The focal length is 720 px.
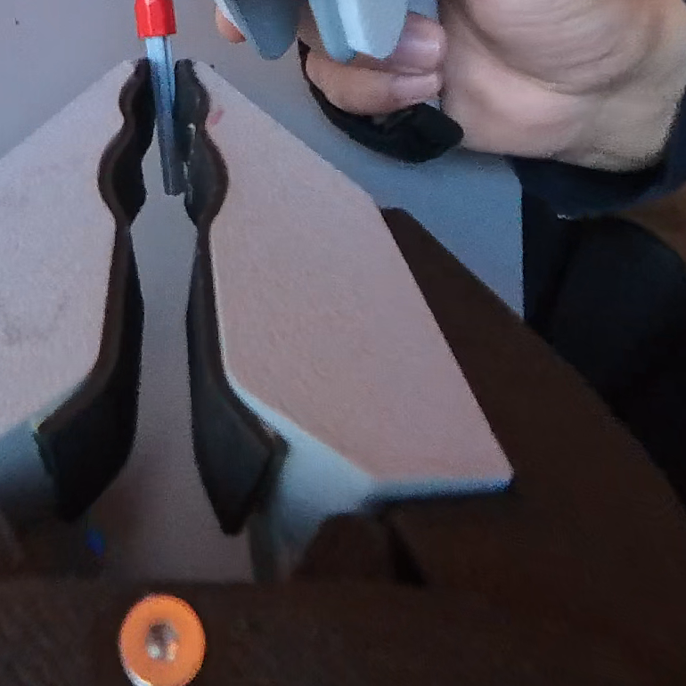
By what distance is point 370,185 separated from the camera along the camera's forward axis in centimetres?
26.0

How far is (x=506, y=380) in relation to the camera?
0.272 ft

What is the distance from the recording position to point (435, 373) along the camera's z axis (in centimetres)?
8.2

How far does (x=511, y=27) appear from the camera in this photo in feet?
0.673

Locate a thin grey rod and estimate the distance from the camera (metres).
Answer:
(165, 122), 0.126 metres

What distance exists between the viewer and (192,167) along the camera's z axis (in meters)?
0.113

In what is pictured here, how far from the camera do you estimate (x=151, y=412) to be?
0.197m

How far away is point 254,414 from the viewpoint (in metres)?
0.074

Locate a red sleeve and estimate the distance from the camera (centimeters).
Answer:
[155,12], 11.8 centimeters
